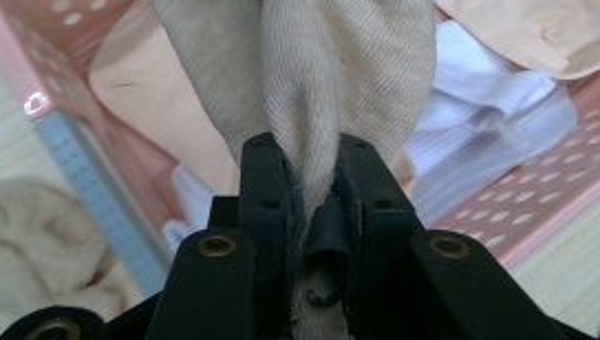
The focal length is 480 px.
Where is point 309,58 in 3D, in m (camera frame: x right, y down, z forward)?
(0.002, -0.024, 0.102)

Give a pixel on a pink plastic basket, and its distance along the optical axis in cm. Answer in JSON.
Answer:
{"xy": [16, 38], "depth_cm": 16.9}

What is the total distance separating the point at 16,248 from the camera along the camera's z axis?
9.41 inches

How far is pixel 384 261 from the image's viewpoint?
81mm

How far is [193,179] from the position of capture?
24.2cm

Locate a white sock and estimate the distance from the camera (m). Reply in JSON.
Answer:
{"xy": [477, 104], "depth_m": 0.245}

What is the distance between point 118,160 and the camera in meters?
0.206

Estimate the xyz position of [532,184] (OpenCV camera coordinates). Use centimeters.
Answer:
(10.6, 0.6, 22.8)

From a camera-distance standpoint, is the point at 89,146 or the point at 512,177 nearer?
the point at 89,146

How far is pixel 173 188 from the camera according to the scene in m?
0.244

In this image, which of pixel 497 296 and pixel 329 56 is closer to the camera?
pixel 497 296

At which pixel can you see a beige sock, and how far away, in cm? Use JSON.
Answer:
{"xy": [292, 16], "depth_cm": 10.5}

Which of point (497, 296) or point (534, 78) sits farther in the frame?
point (534, 78)

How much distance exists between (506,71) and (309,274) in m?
0.226

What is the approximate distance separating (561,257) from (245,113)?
23.1cm

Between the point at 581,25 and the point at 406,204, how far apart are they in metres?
0.263

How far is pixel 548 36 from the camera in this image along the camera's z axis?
27.9cm

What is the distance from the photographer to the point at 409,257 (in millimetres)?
77

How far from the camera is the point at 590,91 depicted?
28.2 cm
